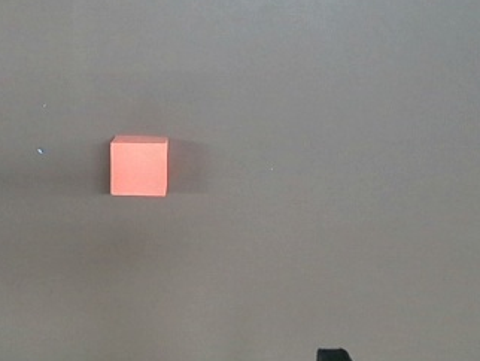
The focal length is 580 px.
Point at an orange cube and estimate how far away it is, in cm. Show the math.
Position in the image: (140, 157)
Edges: (139, 136), (139, 196)
Size in the image = 196 - 136 = 60 px
Real size ~ 6.7 cm
Depth = focal length * real size / size in the image = 580 * 6.7 / 60 = 64.8 cm
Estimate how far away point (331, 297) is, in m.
0.733
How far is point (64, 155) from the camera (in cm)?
70.2
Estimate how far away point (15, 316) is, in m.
0.740
